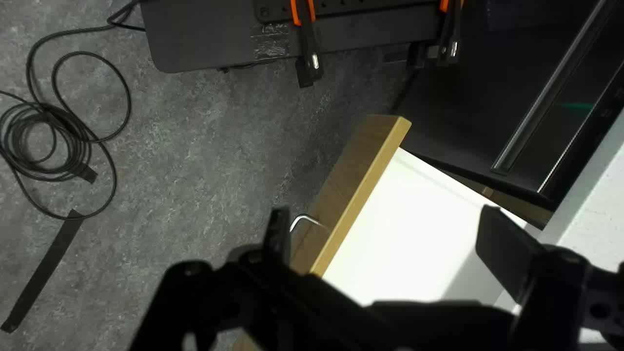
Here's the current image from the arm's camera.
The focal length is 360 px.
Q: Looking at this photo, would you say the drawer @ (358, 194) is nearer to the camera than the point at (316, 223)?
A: Yes.
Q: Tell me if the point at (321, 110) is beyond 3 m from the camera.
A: No.
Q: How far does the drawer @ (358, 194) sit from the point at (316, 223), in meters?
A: 0.093 m.
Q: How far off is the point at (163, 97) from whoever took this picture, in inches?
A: 45.9 in.
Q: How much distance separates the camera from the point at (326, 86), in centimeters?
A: 122.8 cm.
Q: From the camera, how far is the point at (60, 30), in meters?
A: 1.089 m.
